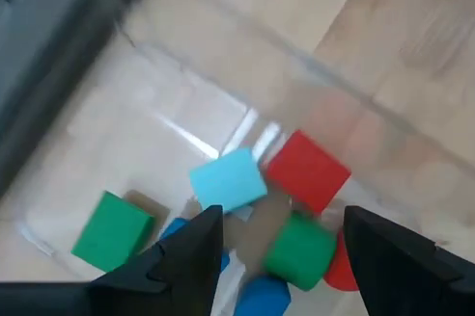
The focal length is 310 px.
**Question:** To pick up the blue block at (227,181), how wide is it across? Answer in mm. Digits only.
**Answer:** 37

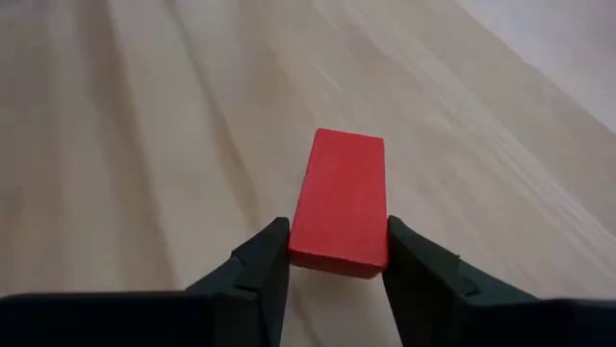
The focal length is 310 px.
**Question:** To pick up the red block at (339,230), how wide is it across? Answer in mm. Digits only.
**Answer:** 29

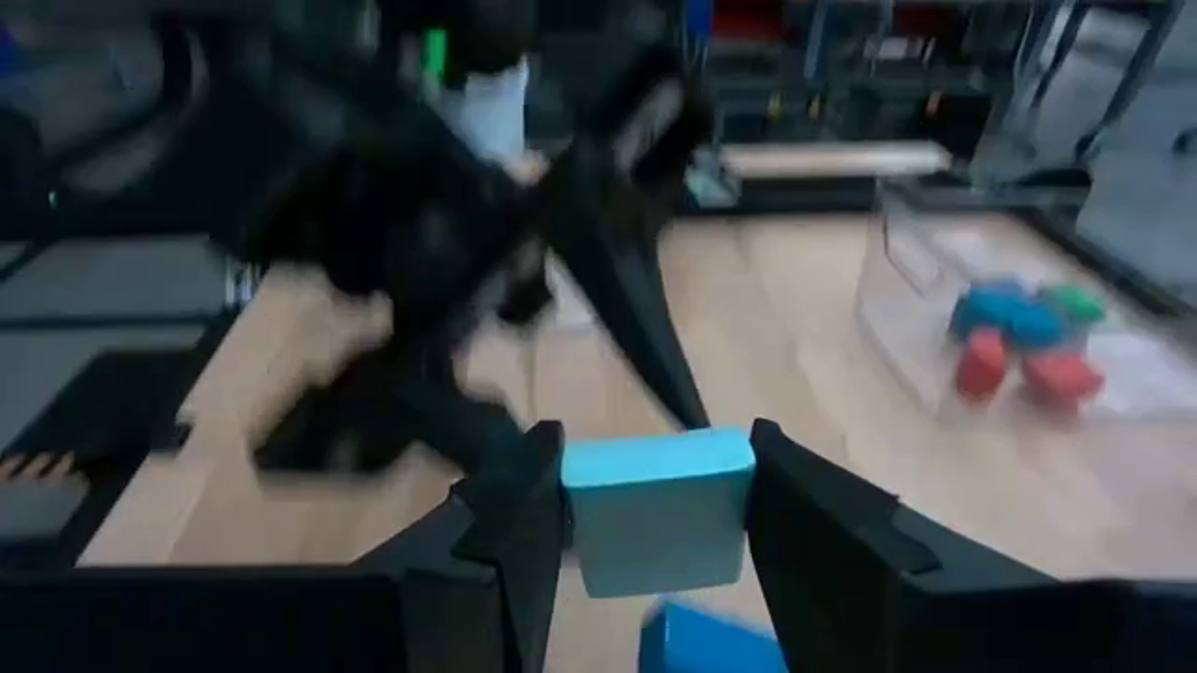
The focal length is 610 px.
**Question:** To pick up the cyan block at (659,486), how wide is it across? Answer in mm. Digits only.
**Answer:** 26

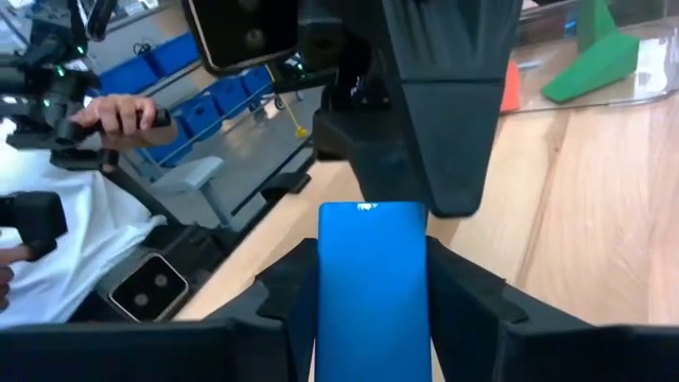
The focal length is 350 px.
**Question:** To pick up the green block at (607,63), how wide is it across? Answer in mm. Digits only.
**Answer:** 31

